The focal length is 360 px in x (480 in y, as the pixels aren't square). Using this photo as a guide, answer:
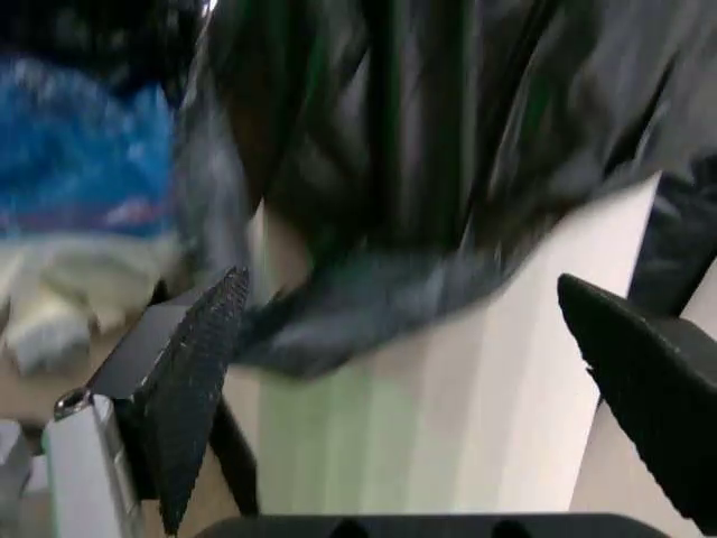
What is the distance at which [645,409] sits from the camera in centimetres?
8.3

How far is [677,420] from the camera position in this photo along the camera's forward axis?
75mm

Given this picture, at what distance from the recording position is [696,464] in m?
0.072

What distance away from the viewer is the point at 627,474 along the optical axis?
1.041 feet

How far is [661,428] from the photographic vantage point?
7.9cm
